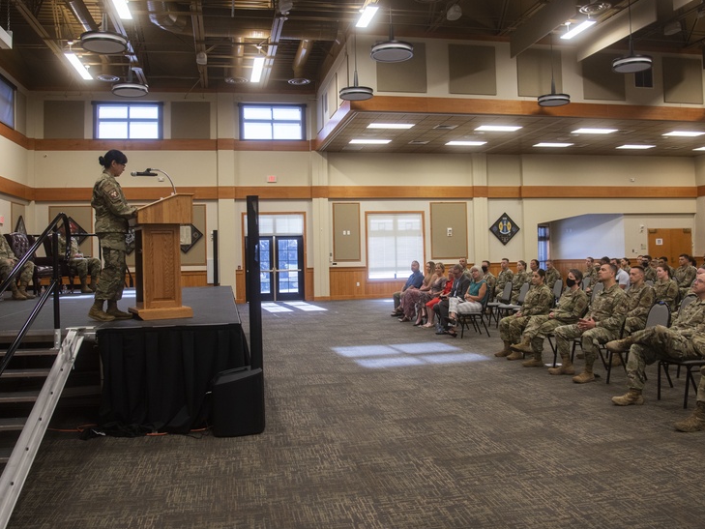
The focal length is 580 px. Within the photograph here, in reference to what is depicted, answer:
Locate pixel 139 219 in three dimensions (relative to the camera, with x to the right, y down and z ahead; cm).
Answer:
(-173, -37, 469)

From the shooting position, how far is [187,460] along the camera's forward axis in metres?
3.94

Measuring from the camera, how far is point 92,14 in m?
10.8

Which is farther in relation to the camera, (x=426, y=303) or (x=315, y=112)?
(x=315, y=112)

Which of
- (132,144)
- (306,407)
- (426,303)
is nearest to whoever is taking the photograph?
(306,407)

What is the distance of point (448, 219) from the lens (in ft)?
55.4

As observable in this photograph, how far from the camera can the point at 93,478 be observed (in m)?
3.65

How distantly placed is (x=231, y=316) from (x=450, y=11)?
340 inches

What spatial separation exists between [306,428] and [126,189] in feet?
39.8

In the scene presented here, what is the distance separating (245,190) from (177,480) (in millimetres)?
12820

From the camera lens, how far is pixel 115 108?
15.3 meters

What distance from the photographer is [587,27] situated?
35.5ft

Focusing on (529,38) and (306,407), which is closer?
(306,407)

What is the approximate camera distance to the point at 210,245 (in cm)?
1561

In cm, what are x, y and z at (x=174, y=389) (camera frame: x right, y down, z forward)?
(-141, 99, 464)

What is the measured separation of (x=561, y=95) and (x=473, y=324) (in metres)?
4.90

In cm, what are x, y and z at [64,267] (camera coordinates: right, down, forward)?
(-384, 3, 771)

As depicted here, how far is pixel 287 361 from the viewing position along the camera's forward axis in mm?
7333

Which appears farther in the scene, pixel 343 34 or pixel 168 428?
pixel 343 34

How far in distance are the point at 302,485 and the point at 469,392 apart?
2600 millimetres

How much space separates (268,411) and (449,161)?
13099mm

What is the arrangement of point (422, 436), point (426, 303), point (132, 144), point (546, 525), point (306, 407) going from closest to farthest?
point (546, 525)
point (422, 436)
point (306, 407)
point (426, 303)
point (132, 144)

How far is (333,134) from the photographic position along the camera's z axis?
1398cm
